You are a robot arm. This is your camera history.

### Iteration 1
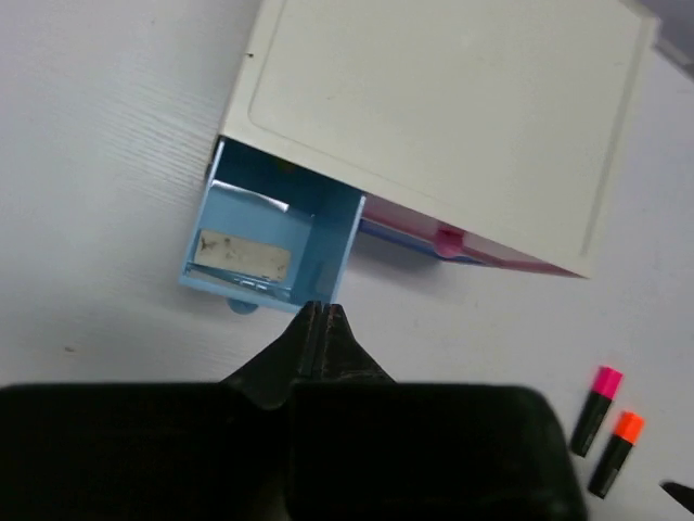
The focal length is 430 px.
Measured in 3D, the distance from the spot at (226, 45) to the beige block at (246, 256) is 18.9 cm.
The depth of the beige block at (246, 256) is 25.0 cm.
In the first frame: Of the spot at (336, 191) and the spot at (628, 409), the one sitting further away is the spot at (628, 409).

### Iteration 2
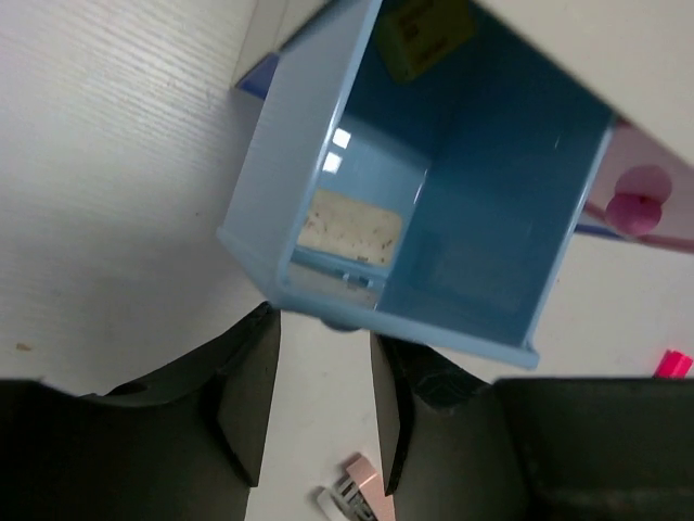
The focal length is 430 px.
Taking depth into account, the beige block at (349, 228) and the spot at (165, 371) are 8.0 cm apart.
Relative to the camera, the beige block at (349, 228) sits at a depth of 14.8 cm.
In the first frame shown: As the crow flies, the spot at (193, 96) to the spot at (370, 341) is 25.1 cm.
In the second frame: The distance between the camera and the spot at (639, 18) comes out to 9.7 cm.
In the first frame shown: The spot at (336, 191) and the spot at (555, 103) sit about 13.5 cm from each other.
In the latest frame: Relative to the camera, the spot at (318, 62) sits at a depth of 10.2 cm.
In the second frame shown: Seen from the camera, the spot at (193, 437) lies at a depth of 6.5 cm.
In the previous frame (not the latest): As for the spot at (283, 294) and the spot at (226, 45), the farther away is the spot at (226, 45).
